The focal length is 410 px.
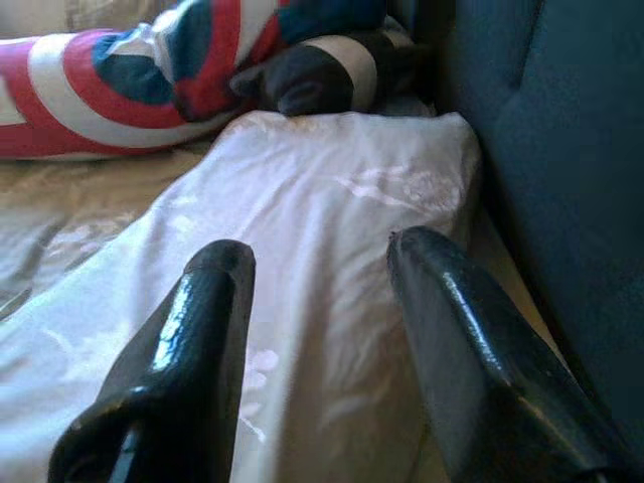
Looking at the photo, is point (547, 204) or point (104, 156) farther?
point (104, 156)

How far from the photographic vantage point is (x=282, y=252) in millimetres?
364

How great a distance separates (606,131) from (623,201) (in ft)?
0.177

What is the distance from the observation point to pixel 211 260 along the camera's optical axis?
0.080 m

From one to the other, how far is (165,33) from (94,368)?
524 mm

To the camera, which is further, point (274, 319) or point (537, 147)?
point (537, 147)

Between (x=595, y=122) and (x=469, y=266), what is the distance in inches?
12.14

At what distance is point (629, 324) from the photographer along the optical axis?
0.289m

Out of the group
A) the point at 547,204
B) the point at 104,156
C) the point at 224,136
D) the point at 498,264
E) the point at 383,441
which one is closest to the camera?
the point at 383,441

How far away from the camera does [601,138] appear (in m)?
0.301

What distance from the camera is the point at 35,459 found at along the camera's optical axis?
0.255 m

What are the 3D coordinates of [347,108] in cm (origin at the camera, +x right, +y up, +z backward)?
(3.9, 19.1, -59.5)

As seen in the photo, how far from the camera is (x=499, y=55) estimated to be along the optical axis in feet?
1.481

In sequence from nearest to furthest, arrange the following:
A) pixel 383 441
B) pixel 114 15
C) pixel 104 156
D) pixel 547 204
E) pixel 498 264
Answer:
pixel 383 441, pixel 547 204, pixel 498 264, pixel 104 156, pixel 114 15

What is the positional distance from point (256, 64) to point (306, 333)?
1.590 feet

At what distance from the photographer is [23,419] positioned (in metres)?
0.279

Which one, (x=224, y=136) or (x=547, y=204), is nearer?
(x=547, y=204)

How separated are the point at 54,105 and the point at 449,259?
737 mm

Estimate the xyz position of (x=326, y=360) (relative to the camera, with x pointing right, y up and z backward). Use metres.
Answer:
(0.004, -0.084, -0.276)

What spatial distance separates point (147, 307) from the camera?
34.1 centimetres

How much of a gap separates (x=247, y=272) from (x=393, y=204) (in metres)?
0.317

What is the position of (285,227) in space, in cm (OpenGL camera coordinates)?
(-3.4, 0.9, -39.1)

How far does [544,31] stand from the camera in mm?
363
